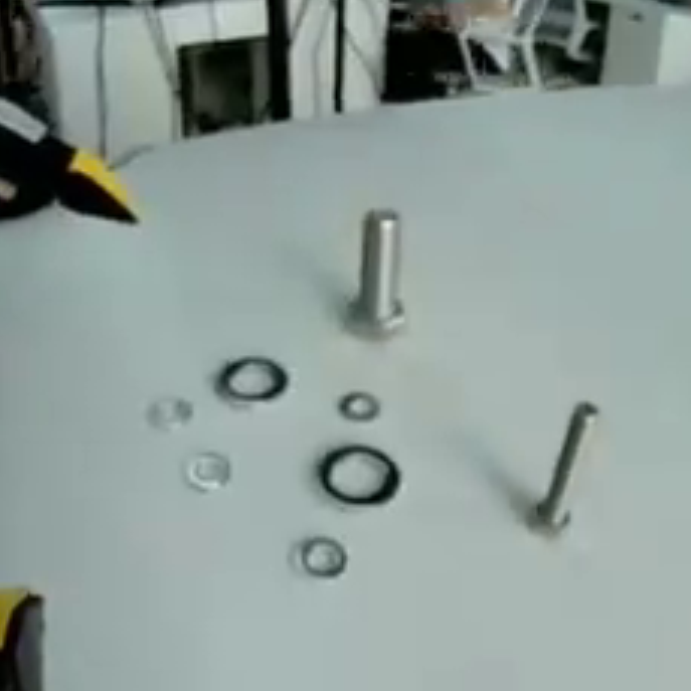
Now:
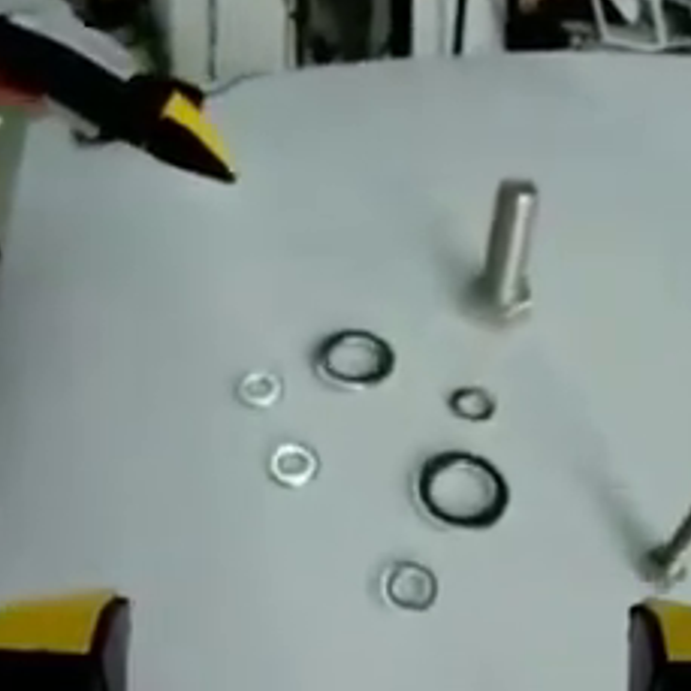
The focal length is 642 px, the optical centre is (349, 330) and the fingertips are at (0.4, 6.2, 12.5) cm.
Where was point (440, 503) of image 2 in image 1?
[339, 488]
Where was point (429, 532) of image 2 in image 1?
[333, 513]
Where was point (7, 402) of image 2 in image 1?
out of view
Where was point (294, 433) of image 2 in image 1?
[205, 446]
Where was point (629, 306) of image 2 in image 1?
[496, 312]
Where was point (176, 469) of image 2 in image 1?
[103, 486]
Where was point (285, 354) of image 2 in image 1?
[191, 383]
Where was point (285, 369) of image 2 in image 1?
[193, 395]
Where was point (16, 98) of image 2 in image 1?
out of view
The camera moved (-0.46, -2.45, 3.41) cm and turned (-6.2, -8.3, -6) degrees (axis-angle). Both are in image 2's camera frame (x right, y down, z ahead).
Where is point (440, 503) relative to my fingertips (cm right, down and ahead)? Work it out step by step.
Same point in image 1: (339, 488)
Lens distortion: small
Corrected for the turn = (339, 488) rotated by (6.2, 8.3, 6) degrees = (419, 420)
Parallax in y = 420 - 503 = -83 px
Pixels from centre = 420 - 330 = 90 px
Depth = (focal length · move down - pixels from centre · move ahead) / parallax = (642 · (-2.45) - 90 · 3.41) / (-83) = (-1572.9 - 306.9) / (-83) = -1879.8 / (-83) = 22.6 cm
Right of the camera ≈ 3.3 cm
Down from the camera ≈ 6.3 cm
From the fingertips = (right, down, depth) - fingertips = (3.3, 6.3, 22.6) - (0.4, 6.2, 12.5) = (2.9, 0.1, 10.1) cm
Between the fingers? no
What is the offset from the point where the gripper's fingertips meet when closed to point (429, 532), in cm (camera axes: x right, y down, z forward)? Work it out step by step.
Same point in image 1: (333, 513)
Lens distortion: small
Corrected for the turn = (333, 513) rotated by (6.2, 8.3, 6) degrees = (410, 443)
Parallax in y = 443 - 532 = -89 px
Pixels from centre = 443 - 330 = 113 px
Depth = (focal length · move down - pixels from centre · move ahead) / parallax = (642 · (-2.45) - 113 · 3.41) / (-89) = (-1572.9 - 385.33) / (-89) = -1958.23 / (-89) = 22.0 cm
Right of the camera ≈ 2.9 cm
Down from the camera ≈ 7.2 cm
From the fingertips = (right, down, depth) - fingertips = (2.9, 7.2, 22.0) - (0.4, 6.2, 12.5) = (2.5, 1.0, 9.5) cm
Between the fingers? no
